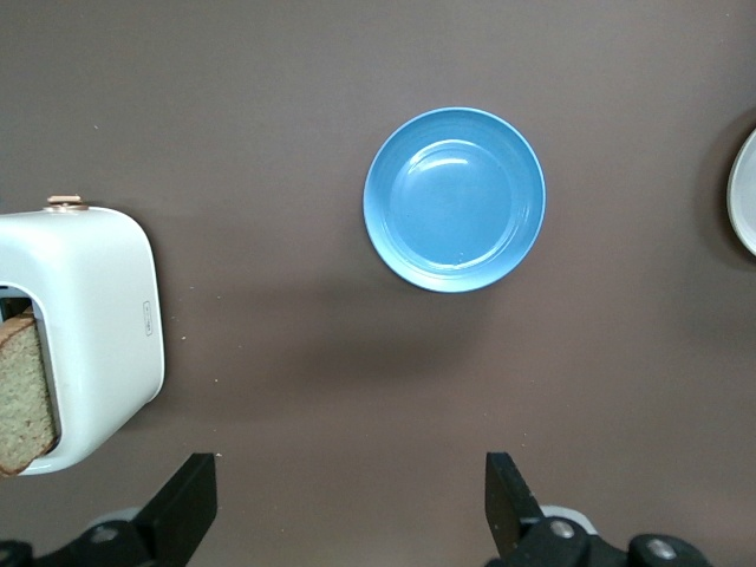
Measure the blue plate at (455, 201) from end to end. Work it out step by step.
Real size ≈ 19.7 cm
Edge pixels: (454, 108), (454, 291)
Apparent size = 291 - 108 = 183 px
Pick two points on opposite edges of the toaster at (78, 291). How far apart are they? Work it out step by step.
Real size ≈ 24.7 cm
Edge pixels: (66, 198), (98, 445)
Apparent size = √((98 - 66)² + (445 - 198)²) = 249 px
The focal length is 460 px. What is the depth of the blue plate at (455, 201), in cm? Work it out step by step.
Depth = focal length · real size / apparent size = 460 · 19.7 / 183 = 49.5 cm
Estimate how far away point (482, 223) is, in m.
0.518
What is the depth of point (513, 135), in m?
0.483
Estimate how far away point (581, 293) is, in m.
0.548
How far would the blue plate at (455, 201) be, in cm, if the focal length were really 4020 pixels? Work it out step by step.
Depth = focal length · real size / apparent size = 4020 · 19.7 / 183 = 432.8 cm
